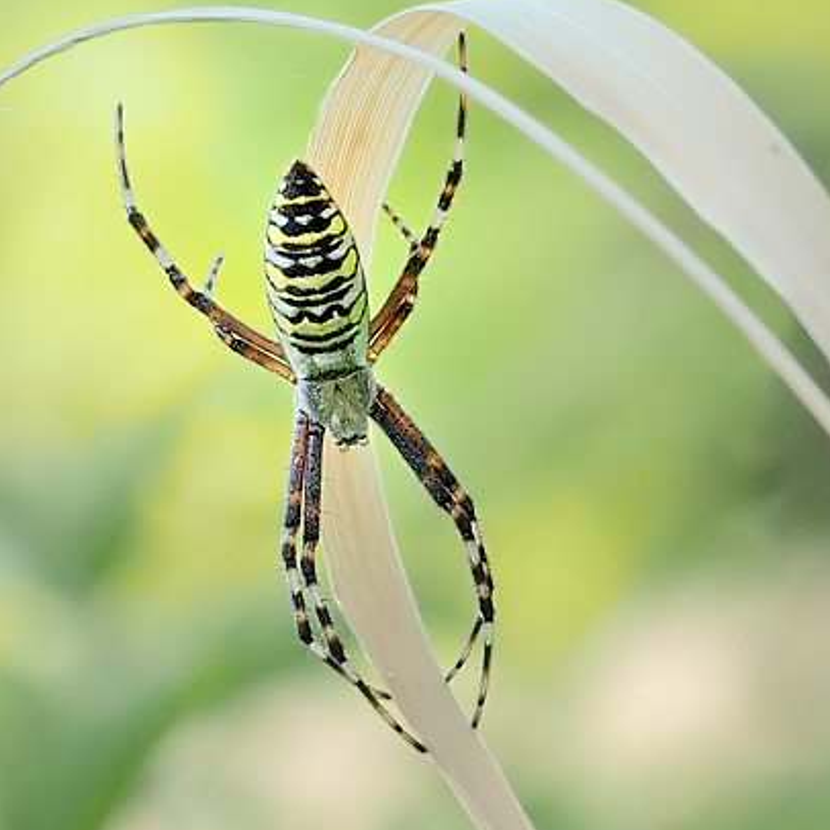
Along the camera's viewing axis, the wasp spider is 4 inches out.
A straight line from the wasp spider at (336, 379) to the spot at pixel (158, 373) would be 1 inch long.
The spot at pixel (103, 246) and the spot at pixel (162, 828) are 2 inches apart.
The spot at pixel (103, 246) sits 5 inches from the camera.
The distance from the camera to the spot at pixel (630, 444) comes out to 5 inches.
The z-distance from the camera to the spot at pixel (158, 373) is 5 inches.
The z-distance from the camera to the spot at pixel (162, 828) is 5 inches.
